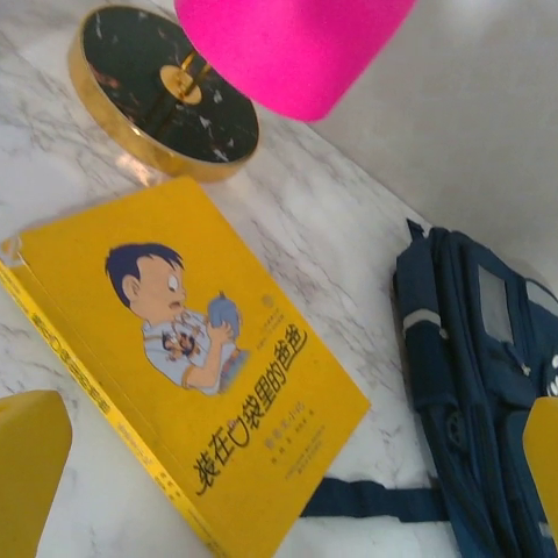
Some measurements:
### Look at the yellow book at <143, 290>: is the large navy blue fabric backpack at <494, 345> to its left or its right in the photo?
Right.

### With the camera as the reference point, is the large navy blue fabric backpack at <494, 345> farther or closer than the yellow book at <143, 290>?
Farther.

